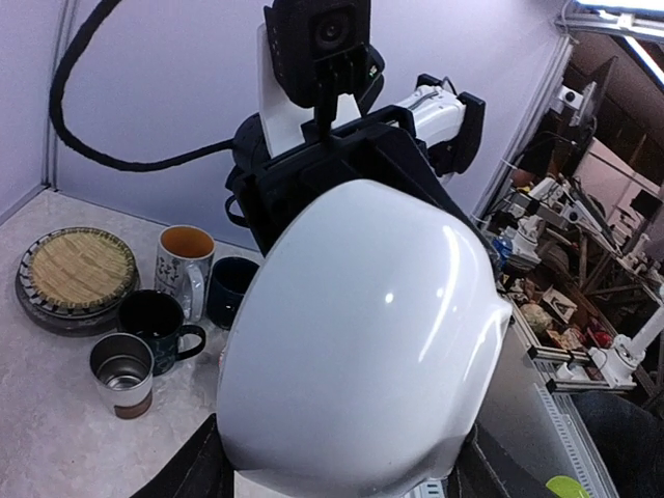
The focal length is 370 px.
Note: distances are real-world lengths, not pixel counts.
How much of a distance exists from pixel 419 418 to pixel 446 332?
0.020 m

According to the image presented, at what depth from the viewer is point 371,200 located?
0.297 feet

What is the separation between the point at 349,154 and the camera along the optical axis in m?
0.168

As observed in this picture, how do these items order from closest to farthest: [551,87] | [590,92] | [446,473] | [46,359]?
1. [446,473]
2. [46,359]
3. [590,92]
4. [551,87]

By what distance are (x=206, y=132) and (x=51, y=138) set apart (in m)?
0.391

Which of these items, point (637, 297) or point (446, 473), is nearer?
point (446, 473)

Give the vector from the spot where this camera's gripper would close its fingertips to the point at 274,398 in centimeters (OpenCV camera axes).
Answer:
(-1.4, -1.9, -2.1)

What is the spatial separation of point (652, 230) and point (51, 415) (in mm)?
4246

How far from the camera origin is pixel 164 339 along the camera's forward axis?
15.75 inches

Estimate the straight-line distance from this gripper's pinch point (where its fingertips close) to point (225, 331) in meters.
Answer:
0.497

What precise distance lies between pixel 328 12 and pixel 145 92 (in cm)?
69.3

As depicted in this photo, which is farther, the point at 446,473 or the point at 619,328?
the point at 619,328

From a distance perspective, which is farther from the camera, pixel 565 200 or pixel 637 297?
pixel 637 297

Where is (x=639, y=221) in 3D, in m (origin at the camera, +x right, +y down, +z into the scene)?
(3.199, -0.296, 2.887)

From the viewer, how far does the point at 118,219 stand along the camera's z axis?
674 millimetres

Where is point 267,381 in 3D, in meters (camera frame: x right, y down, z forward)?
(-0.014, 0.028, 0.074)

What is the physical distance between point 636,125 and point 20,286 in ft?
15.932

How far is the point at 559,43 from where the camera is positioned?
615mm

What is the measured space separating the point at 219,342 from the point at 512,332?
0.734 m

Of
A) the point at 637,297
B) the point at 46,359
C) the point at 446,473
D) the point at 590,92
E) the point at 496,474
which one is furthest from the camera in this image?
the point at 637,297

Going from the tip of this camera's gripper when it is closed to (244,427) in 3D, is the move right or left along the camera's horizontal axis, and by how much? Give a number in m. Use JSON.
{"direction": "left", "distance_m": 0.022}

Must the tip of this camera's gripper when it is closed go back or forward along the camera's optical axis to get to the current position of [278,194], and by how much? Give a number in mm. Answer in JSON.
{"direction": "forward", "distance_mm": 68}

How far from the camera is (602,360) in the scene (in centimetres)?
84.4

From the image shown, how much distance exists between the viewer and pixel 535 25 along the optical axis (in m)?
0.602

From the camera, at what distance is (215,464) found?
0.079 metres

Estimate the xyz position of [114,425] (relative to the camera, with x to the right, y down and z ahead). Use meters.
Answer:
(-0.261, 0.210, 0.350)

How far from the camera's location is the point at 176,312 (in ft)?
1.455
